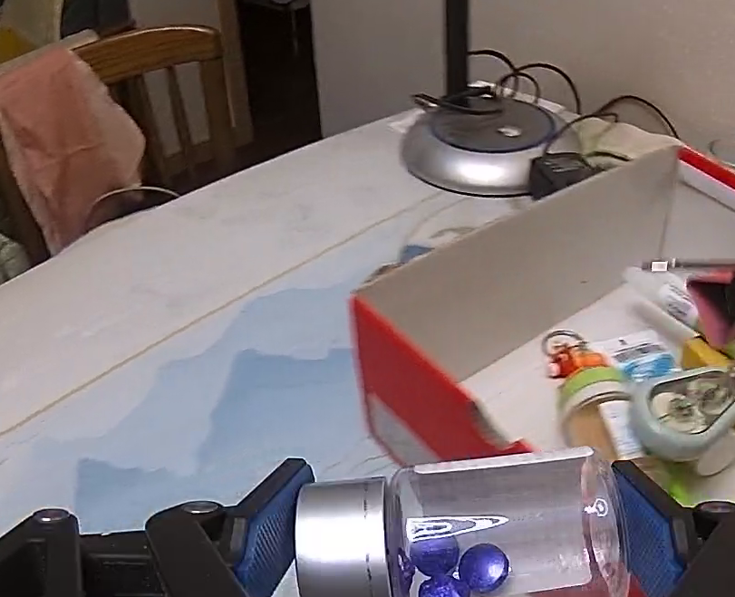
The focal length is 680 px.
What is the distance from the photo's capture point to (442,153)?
62.8 centimetres

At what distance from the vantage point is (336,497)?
0.12 meters

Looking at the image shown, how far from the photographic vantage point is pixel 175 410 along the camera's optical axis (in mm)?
437

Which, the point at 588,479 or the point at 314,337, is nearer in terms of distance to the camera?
the point at 588,479

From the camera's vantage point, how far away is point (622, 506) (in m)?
0.12

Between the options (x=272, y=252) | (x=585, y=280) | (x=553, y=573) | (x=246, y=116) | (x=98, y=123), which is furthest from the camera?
(x=246, y=116)

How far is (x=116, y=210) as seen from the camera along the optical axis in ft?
3.71

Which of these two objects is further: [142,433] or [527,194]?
[527,194]

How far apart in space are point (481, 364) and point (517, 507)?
0.31 meters

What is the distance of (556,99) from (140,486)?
0.69 metres

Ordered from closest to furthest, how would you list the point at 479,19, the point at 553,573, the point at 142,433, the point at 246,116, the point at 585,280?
1. the point at 553,573
2. the point at 142,433
3. the point at 585,280
4. the point at 479,19
5. the point at 246,116

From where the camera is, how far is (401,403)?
1.118 ft

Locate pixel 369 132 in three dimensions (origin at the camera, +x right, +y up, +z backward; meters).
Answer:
(0.000, 0.181, -0.729)

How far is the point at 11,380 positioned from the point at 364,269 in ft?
0.97

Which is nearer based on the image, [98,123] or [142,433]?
[142,433]

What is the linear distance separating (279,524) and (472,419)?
0.579 feet

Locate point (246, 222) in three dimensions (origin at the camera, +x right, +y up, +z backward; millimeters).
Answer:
(-110, 68, -604)

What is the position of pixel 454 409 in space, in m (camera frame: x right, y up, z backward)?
(0.038, -0.049, -0.295)

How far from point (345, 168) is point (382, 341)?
1.224 feet

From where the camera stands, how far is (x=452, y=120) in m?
0.66

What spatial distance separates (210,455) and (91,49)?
89.4 centimetres

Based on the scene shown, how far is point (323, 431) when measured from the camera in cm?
41.6

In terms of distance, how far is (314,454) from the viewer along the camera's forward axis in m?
0.40
